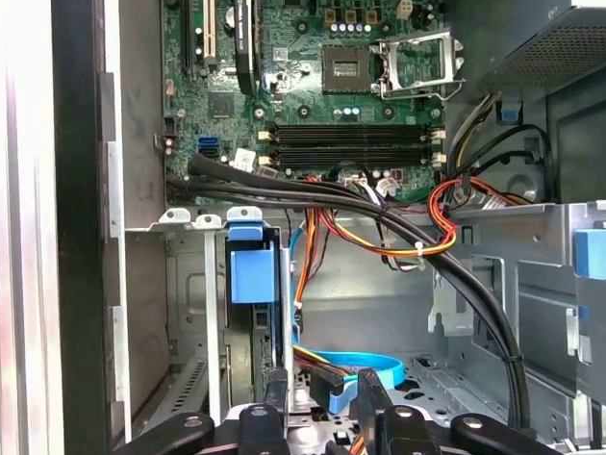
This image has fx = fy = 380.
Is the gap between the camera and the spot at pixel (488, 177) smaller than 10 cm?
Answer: No
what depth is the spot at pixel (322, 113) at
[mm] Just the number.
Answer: 333
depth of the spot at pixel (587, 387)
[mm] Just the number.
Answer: 187
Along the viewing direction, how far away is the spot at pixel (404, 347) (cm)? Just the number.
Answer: 35.5
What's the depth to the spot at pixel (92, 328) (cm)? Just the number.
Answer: 16.7
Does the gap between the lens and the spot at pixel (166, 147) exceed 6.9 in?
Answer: Yes
